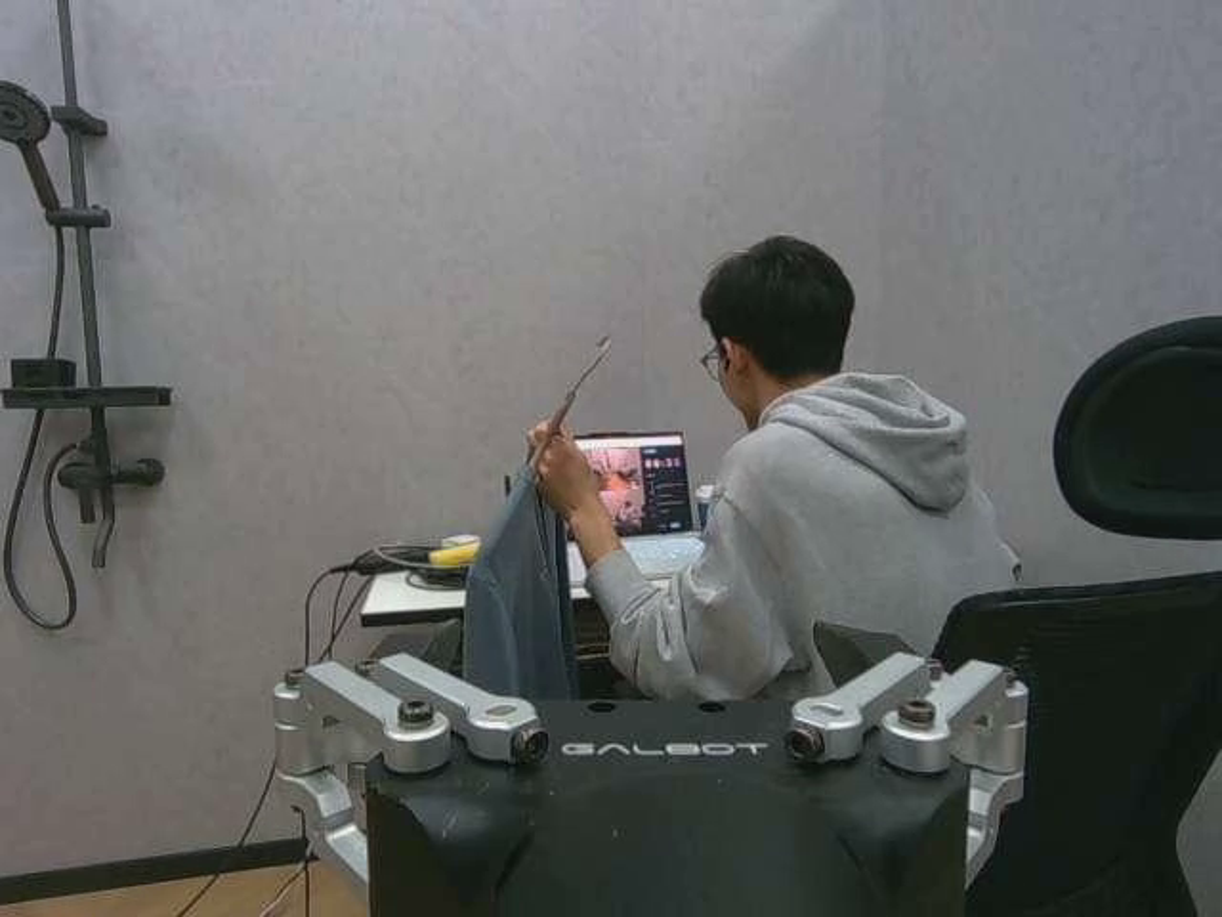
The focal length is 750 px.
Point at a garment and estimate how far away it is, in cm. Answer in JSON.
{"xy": [850, 516], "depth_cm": 79.5}
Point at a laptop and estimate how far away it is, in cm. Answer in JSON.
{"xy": [638, 467], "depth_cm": 165.2}
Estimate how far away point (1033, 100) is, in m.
1.388
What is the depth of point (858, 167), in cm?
186.4
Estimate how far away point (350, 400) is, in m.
1.691
